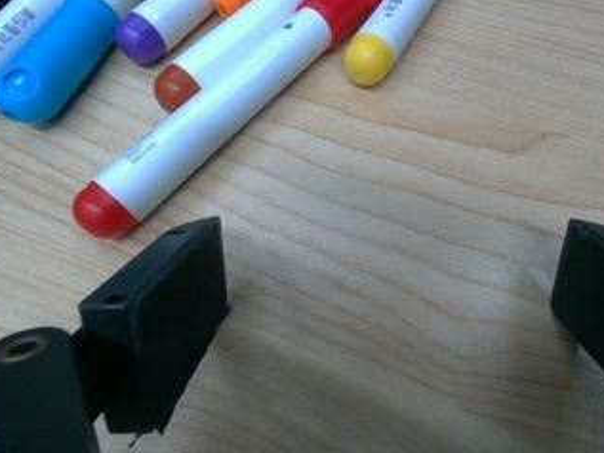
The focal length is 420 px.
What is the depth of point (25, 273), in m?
0.107
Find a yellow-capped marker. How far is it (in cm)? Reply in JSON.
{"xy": [380, 40], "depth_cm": 12.6}
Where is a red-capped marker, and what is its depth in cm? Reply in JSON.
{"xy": [136, 181], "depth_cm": 10.4}
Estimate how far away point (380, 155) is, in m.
0.123
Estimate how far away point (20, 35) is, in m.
0.131
